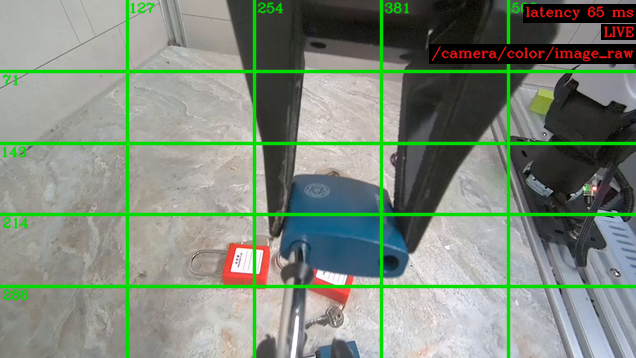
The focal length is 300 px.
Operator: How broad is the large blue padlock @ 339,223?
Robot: Something like 4.0 cm.
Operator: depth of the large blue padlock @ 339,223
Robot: I'd say 10.0 cm.
